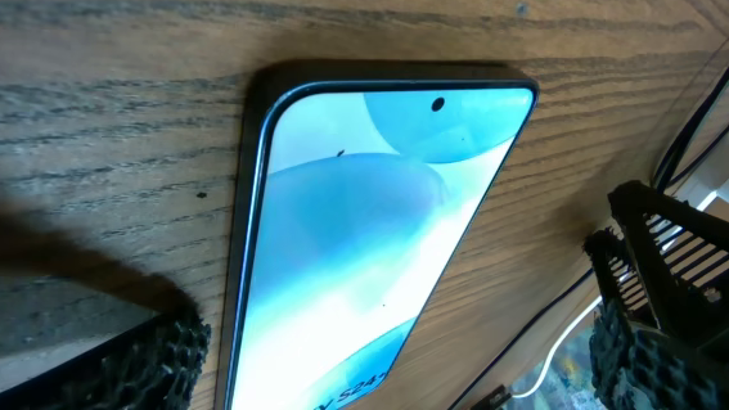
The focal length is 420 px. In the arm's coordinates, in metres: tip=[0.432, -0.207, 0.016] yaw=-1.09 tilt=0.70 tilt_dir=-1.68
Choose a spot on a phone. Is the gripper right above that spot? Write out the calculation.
Phone: at (378, 139)
Spot straight below the gripper: (349, 260)
Gap right in the picture ≈ 0.010 m
Gap up in the picture ≈ 0.037 m
Picture right, in the arm's axes = (cos(yaw), sin(yaw)) = (cos(-1.09), sin(-1.09)) = (0.462, -0.887)
Picture up, in the arm's axes = (-sin(yaw), cos(yaw)) = (0.887, 0.462)
Move = gap right · picture right + gap up · picture up = 0.010 · (0.462, -0.887) + 0.037 · (0.887, 0.462) = (0.037, 0.008) m
Goal = tip + move = (0.432, -0.207) + (0.037, 0.008) = (0.469, -0.199) m
Length of the move = √(0.037² + 0.008²) = 0.038 m
Lined up (within 0.02 m)? 0.038 ≥ 0.02, so no
